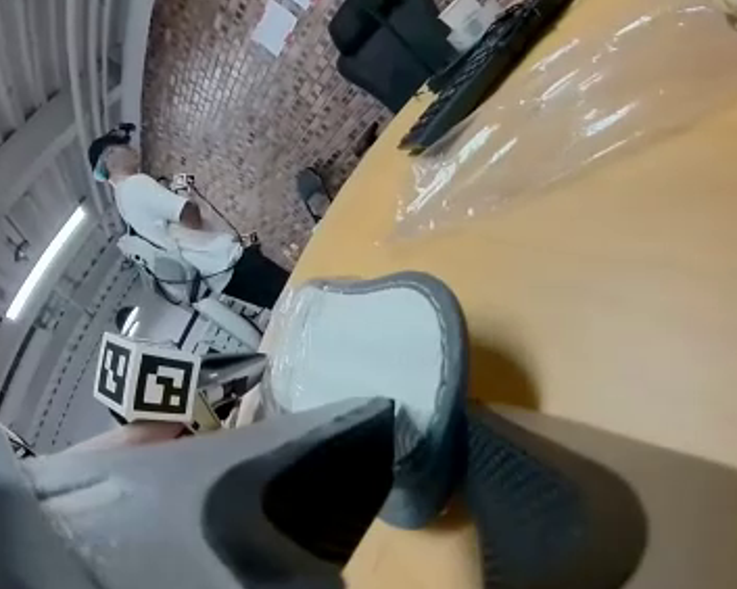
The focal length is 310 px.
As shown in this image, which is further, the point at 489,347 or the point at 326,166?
the point at 326,166

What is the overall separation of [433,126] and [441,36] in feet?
3.640

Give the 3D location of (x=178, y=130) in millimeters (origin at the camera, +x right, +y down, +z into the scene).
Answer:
(-1757, -1379, 2447)

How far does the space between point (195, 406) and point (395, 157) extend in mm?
408

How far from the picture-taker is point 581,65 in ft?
0.502

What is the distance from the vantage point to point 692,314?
64 millimetres

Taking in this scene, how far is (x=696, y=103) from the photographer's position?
7.4cm

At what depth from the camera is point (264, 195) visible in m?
2.889

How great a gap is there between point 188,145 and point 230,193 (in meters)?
0.621

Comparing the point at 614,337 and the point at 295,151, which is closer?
the point at 614,337

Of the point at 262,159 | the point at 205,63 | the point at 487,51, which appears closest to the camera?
the point at 487,51

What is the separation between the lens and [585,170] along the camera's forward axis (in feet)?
0.402

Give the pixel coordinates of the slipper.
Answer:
(351,351)

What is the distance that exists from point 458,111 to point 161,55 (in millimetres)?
2729

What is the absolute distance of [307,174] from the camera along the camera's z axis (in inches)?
90.30

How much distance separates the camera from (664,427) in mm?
61

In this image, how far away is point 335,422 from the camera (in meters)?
0.091

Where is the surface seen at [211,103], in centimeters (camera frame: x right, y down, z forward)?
(-125.9, -139.8, 208.1)
